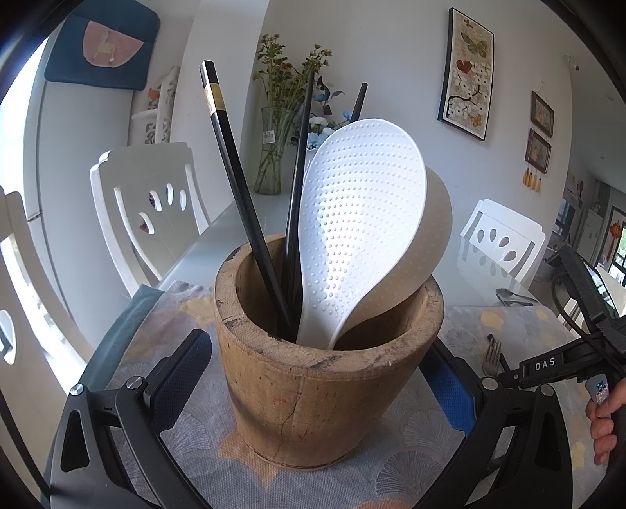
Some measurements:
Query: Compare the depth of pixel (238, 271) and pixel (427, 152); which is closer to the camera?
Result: pixel (238, 271)
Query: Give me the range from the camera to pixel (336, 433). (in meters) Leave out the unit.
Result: 0.076
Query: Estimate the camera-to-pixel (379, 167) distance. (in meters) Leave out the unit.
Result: 0.084
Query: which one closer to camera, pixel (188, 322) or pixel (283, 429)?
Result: pixel (283, 429)
